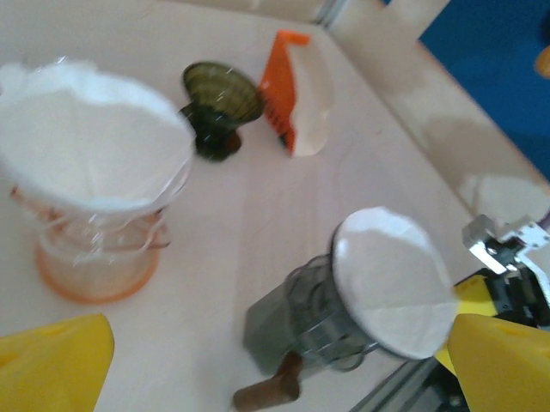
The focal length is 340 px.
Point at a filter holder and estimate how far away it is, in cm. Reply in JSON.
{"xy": [296, 90], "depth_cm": 46.0}
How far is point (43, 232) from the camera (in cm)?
22.9
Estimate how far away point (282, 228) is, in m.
0.44
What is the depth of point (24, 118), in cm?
18.0
